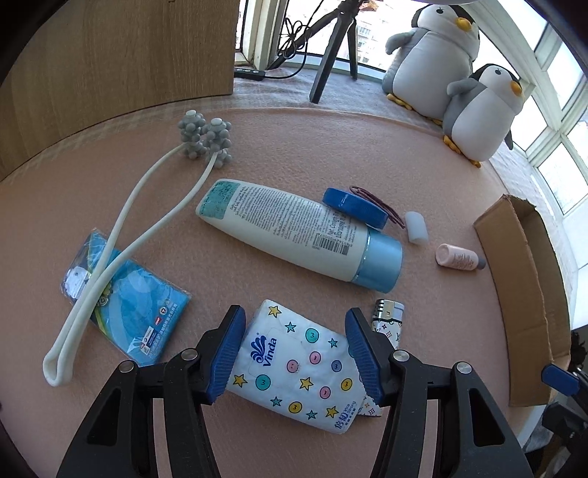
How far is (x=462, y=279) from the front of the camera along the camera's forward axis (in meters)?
0.182

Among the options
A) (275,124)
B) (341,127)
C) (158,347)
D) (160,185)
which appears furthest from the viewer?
(341,127)

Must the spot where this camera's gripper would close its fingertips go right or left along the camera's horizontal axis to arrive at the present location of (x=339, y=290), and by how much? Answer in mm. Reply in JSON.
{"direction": "right", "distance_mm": 30}

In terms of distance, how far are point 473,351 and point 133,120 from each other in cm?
46.1

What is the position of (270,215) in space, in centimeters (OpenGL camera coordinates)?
(-1.6, 2.2, -14.0)

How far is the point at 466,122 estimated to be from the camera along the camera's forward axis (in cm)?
25.3

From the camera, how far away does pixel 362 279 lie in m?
0.139

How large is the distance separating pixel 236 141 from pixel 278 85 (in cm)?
16.6

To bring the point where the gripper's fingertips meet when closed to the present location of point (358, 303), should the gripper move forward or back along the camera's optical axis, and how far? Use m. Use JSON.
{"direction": "forward", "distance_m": 0.022}

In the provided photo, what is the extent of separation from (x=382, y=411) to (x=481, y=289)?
0.170 meters

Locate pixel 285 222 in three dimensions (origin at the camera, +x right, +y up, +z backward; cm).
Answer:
(-0.6, 1.8, -13.9)

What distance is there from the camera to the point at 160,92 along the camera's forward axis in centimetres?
20.2

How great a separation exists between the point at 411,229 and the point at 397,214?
1.9cm

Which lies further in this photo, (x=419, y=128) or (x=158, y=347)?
(x=419, y=128)

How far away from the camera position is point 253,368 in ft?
0.325

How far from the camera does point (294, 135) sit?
8.62 inches

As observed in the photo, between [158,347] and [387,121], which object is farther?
[387,121]

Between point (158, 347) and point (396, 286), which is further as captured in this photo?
point (396, 286)

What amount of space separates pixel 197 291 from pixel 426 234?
0.194m

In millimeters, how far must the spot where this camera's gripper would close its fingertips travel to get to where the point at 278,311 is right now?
20

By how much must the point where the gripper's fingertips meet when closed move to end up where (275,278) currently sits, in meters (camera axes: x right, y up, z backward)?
(-0.013, 0.016, -0.019)

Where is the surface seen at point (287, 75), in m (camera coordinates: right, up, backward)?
(-0.013, 0.286, -0.290)

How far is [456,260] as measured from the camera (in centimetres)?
17.1

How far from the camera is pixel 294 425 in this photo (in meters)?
0.109

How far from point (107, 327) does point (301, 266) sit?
14.0 cm

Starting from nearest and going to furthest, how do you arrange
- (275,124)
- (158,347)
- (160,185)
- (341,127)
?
(158,347)
(160,185)
(275,124)
(341,127)

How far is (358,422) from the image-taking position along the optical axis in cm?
11.5
